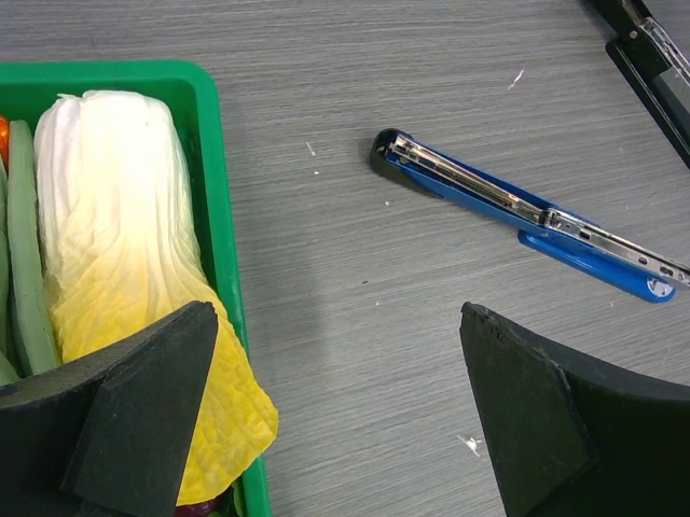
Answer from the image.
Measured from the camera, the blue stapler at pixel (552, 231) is three hundred twelve millimetres away.
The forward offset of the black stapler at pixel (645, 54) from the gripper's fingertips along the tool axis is two hundred eighty-four millimetres.
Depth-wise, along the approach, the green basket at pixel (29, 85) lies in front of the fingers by one hundred eighteen millimetres.
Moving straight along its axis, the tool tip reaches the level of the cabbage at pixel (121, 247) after forty-six millimetres.
